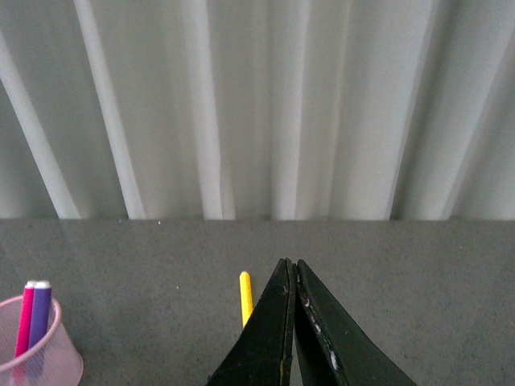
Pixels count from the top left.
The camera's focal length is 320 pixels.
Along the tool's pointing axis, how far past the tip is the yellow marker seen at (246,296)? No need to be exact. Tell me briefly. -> 242 mm ahead.
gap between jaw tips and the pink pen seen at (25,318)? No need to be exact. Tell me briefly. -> Roughly 341 mm.
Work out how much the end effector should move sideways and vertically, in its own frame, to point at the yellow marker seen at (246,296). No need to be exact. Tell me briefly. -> Shift 25 mm to the left and 275 mm down.
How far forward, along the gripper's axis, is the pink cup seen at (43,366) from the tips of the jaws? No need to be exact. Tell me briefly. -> Around 109 mm to go.
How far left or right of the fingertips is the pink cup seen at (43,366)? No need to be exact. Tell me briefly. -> From here, 218 mm to the left.
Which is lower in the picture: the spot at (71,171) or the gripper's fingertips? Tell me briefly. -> The gripper's fingertips are lower in the picture.
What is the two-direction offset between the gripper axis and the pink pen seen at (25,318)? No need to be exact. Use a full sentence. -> It's 242 mm to the left and 197 mm down in the gripper's frame.
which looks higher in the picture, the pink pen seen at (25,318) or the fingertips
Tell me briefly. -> In the picture, the fingertips appear higher than the pink pen seen at (25,318).
